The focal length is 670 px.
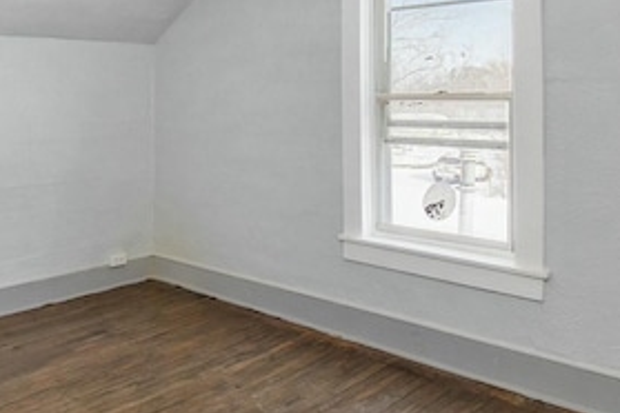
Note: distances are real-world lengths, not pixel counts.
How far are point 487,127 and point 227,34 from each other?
184cm

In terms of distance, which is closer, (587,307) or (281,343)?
(587,307)

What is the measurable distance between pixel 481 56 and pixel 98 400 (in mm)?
2511

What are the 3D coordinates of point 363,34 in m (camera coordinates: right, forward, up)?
(0.29, 3.76, 0.97)

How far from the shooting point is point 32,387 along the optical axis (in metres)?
3.23

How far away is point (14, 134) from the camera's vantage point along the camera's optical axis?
4147 millimetres

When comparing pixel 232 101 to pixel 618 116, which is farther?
pixel 232 101

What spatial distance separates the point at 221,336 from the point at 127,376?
0.72 meters

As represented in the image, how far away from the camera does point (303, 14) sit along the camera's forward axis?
3983 mm

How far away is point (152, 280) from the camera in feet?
16.6

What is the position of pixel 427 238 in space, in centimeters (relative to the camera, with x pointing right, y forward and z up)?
(61, 381, -16)

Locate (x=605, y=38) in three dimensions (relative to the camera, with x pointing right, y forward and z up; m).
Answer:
(1.24, 3.01, 0.73)

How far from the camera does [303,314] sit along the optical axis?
4.22 m

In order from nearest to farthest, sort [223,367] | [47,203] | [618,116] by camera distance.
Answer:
[618,116], [223,367], [47,203]

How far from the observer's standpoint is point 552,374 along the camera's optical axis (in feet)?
10.9

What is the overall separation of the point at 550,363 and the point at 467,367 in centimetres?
40

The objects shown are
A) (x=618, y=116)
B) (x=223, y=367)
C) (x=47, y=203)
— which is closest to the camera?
(x=618, y=116)

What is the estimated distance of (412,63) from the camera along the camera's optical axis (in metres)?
3.73

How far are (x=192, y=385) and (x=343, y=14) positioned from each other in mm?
2154

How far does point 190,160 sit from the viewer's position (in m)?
4.78

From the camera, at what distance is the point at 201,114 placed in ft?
15.2

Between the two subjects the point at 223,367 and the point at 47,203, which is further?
the point at 47,203

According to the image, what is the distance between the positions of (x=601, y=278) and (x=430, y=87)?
1.23m
